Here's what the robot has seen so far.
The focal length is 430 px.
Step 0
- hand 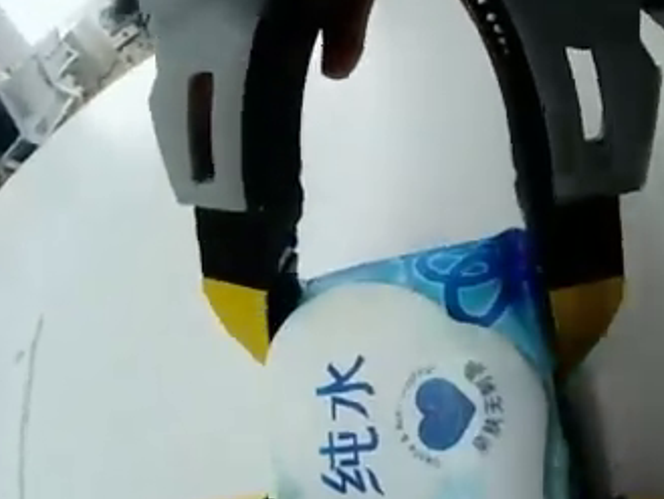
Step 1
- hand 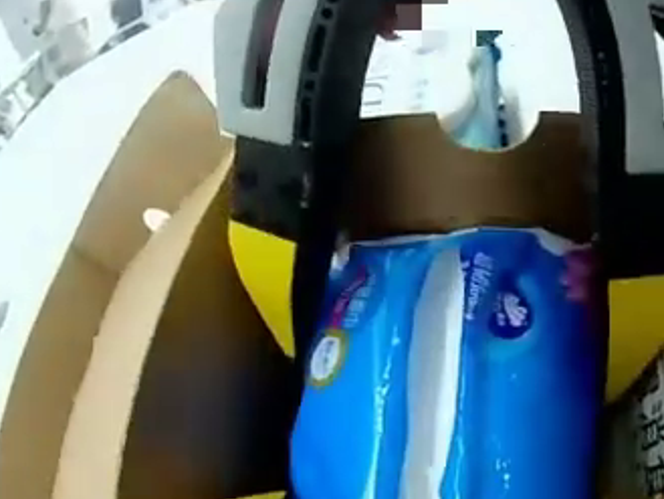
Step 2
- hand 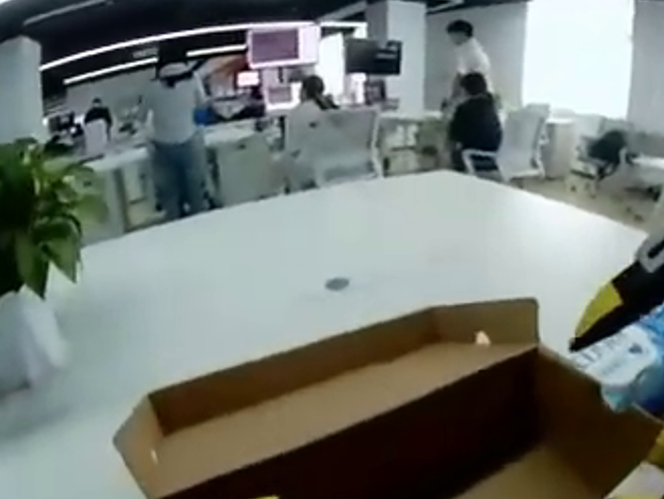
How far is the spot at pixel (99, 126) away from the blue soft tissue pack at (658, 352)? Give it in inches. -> about 223.7 inches
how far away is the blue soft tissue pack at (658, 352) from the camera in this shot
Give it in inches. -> about 11.6 inches
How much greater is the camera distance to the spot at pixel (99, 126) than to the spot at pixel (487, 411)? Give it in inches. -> about 171.6 inches
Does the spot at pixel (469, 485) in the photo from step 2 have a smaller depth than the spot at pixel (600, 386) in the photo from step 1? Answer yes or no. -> no
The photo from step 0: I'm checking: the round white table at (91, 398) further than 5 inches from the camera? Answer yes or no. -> yes
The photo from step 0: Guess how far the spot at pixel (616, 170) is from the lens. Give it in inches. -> about 2.8 inches
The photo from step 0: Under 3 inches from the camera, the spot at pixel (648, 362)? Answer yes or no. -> no
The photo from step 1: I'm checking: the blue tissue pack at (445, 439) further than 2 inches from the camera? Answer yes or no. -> yes
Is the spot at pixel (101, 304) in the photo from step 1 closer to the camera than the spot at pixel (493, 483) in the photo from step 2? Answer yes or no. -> yes
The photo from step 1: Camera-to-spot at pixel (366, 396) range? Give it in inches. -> about 3.8 inches
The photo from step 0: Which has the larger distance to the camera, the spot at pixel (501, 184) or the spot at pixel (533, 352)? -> the spot at pixel (501, 184)
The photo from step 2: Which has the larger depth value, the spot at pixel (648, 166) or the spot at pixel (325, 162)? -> the spot at pixel (325, 162)
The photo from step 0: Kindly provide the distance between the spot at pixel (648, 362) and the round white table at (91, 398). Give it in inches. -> about 12.3 inches
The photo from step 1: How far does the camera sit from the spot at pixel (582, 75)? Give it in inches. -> about 2.7 inches
